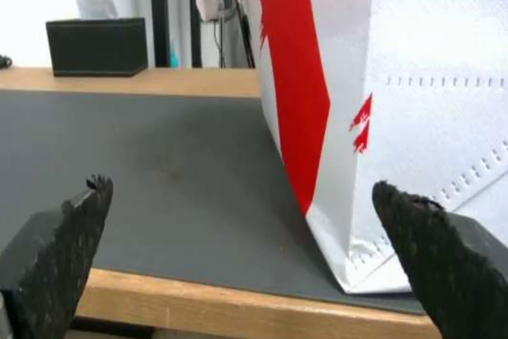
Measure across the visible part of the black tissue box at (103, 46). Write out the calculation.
Physical span ~ 22.6 cm
Edges: (49, 48), (146, 46)
Apparent span = sqrt((146 - 49)**2 + (48 - 46)**2) = 97 px
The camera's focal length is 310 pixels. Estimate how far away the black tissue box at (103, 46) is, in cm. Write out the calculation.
Distance = focal length * physical span / apparent span = 310 * 22.6 / 97 = 72.2 cm
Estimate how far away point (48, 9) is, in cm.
82.4
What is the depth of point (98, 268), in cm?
22.5
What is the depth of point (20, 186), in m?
0.32
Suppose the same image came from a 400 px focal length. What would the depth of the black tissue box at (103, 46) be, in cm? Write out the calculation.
Distance = focal length * physical span / apparent span = 400 * 22.6 / 97 = 93.2 cm
